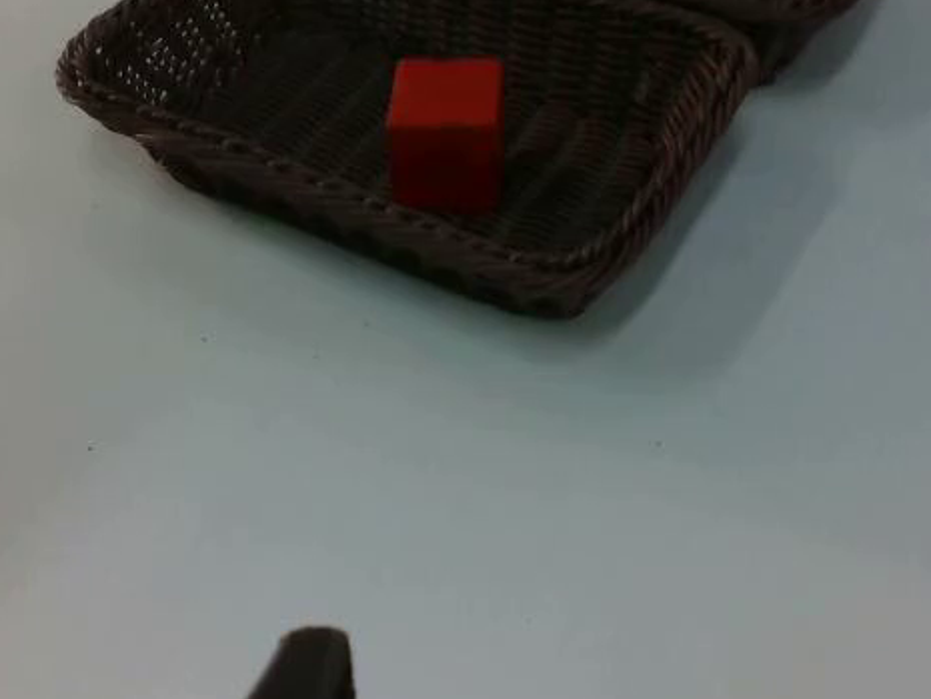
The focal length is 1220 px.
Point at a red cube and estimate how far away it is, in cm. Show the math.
Pixel: (443, 131)
Opposite edges: (387, 137), (503, 137)
Apparent span = 503 - 387 = 116 px
Actual span ~ 5.1 cm
Distance = focal length * actual span / apparent span = 1220 * 5.1 / 116 = 53.6 cm
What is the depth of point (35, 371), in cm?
52.7
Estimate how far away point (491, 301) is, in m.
0.53
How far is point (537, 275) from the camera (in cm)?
47.1
